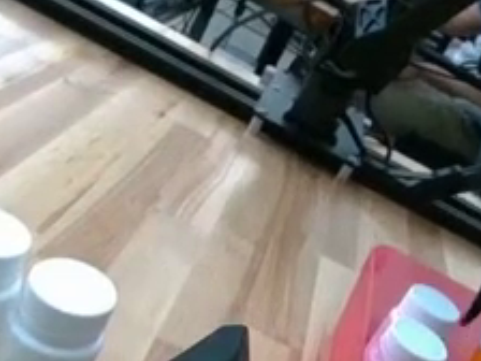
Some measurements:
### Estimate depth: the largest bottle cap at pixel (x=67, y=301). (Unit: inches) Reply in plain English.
The distance between the lens and the largest bottle cap at pixel (x=67, y=301) is 11 inches.

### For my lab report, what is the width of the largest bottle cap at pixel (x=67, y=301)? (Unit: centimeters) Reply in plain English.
The real width of the largest bottle cap at pixel (x=67, y=301) is roughly 3 centimeters.

